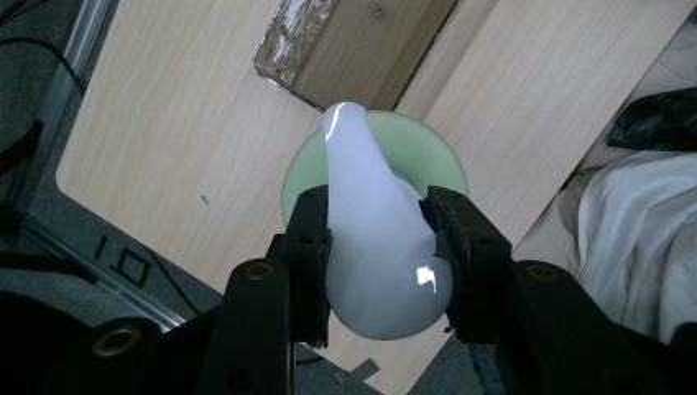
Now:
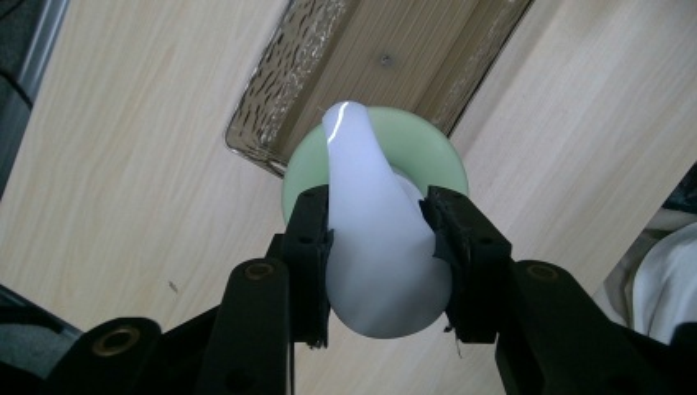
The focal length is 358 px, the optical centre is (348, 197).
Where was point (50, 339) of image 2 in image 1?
[85, 290]
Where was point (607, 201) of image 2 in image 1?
[555, 130]
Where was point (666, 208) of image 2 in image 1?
[609, 145]
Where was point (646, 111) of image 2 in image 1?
[587, 55]
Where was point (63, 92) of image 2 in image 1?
[125, 39]
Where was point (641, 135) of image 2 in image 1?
[583, 76]
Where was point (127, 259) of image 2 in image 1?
[169, 176]
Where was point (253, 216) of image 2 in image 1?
[271, 140]
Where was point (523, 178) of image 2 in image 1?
[487, 110]
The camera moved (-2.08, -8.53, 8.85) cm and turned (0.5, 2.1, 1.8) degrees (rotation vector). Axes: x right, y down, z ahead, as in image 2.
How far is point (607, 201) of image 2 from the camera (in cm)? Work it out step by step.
Same point in image 1: (555, 130)
Lens distortion: small
Corrected for the turn = (555, 130) rotated by (-0.5, -2.1, -1.8) degrees = (535, 128)
Parallax in y = 128 - 201 = -73 px
Pixels from centre = 128 - 197 = -69 px
Depth = (focal length * move down - pixels from centre * move ahead) / parallax = (358 * (-8.53) - (-69) * 8.85) / (-73) = (-3053.74 - (-610.65)) / (-73) = -2443.09 / (-73) = 33.5 cm
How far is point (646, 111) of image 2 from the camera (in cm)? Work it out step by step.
Same point in image 1: (587, 55)
Lens distortion: small
Corrected for the turn = (587, 55) rotated by (-0.5, -2.1, -1.8) degrees = (563, 55)
Parallax in x = 563 - 646 = -83 px
Pixels from centre = 563 - 348 = 215 px
Depth = (focal length * move right - pixels from centre * move ahead) / parallax = (358 * (-2.08) - 215 * 8.85) / (-83) = (-744.64 - 1902.75) / (-83) = -2647.39 / (-83) = 31.9 cm
